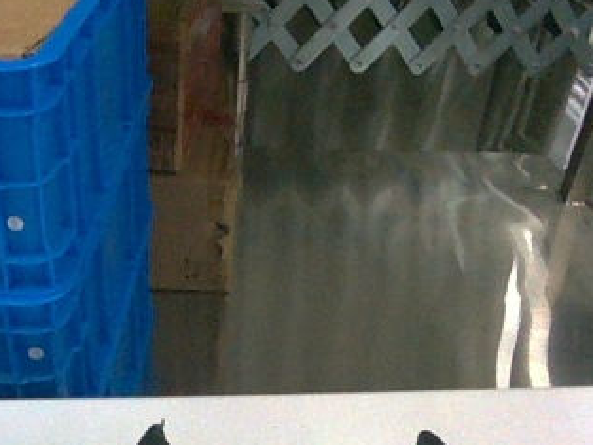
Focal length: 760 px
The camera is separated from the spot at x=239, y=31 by 1327 mm.
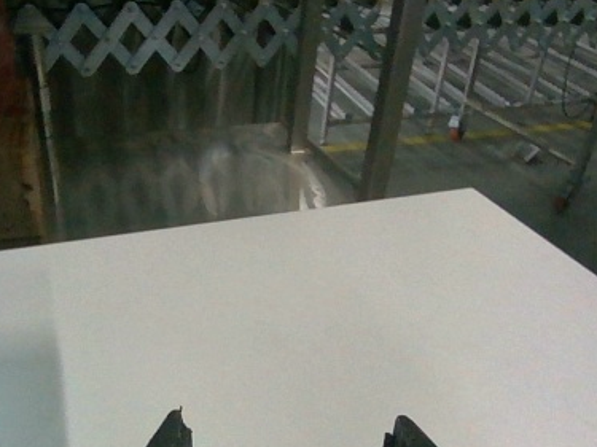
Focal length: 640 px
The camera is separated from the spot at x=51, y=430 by 435 mm.
